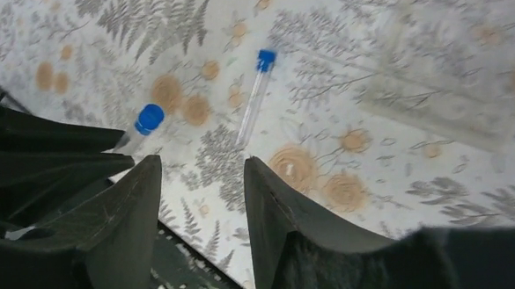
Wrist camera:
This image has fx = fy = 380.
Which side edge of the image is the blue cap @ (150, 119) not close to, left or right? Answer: Right.
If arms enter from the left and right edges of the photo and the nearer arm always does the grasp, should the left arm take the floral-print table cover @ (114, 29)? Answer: Yes.
